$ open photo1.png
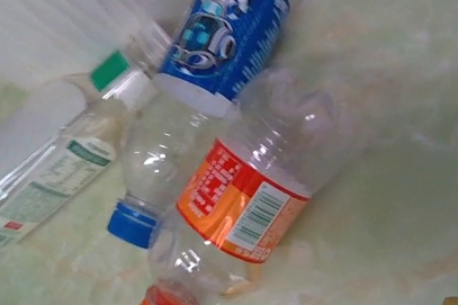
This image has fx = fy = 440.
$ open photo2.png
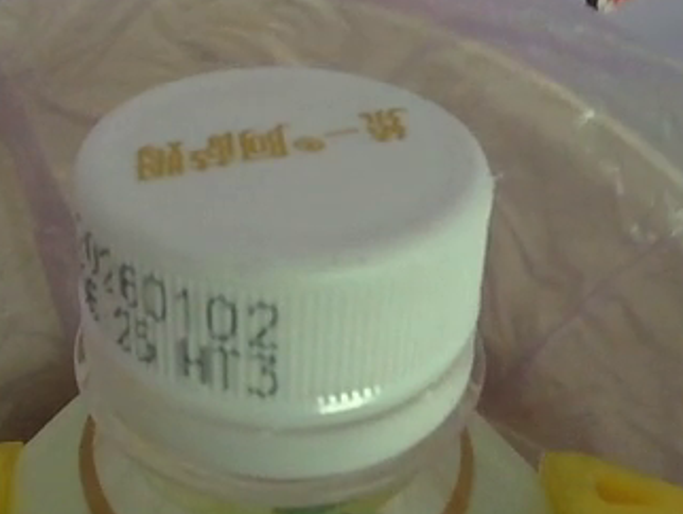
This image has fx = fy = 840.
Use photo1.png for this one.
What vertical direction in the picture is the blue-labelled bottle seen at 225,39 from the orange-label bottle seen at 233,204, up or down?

up

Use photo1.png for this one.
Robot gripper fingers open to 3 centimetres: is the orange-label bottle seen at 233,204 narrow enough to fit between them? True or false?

false

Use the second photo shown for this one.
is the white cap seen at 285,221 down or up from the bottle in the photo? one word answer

up

